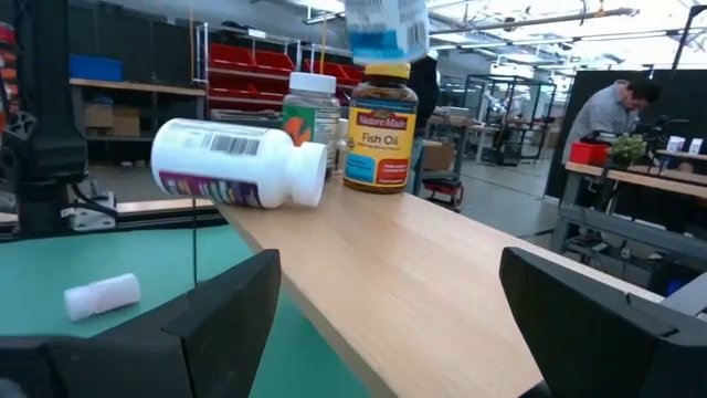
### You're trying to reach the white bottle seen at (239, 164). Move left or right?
left

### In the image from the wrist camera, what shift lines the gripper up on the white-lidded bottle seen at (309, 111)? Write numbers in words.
left by six centimetres, then up by one centimetre

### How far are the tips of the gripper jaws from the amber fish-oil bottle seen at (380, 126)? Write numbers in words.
twenty-seven centimetres

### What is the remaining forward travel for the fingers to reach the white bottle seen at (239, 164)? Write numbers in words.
eighteen centimetres

